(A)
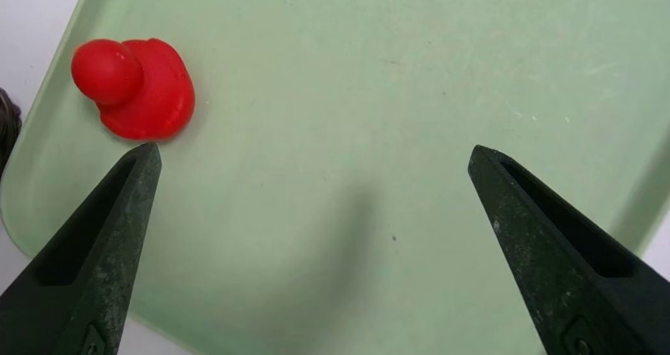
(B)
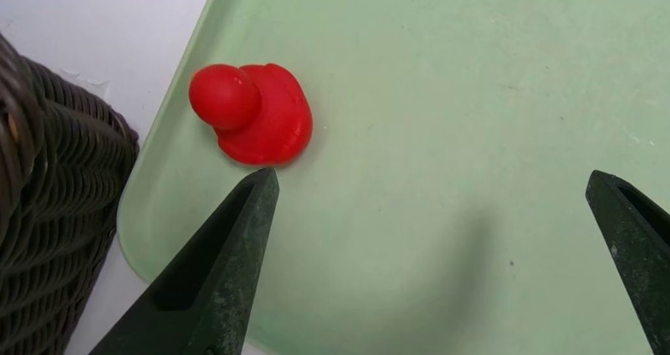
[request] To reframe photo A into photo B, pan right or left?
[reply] left
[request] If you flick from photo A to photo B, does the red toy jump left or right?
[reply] right
